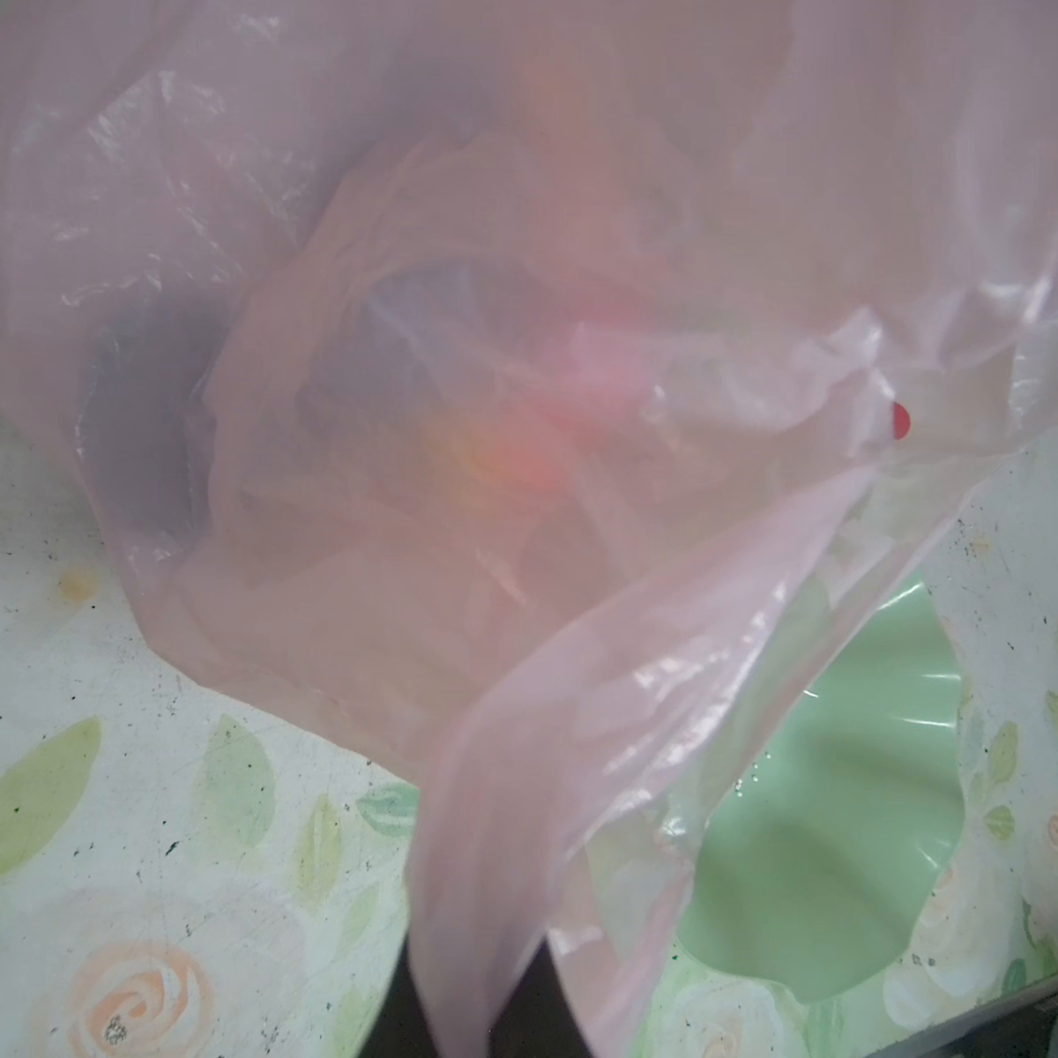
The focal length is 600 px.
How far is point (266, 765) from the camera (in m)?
0.233
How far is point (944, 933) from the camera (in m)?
0.378
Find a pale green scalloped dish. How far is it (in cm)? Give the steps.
Location: (835, 831)
Opposite edges: (762, 978), (938, 621)
Size in pixels = √((938 − 762)² + (978 − 621)²) = 398 px
Physical size ≈ 19.5 cm
Depth = focal length × physical size / size in pixels = 600 × 19.5 / 398 = 29.4 cm
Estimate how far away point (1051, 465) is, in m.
0.526
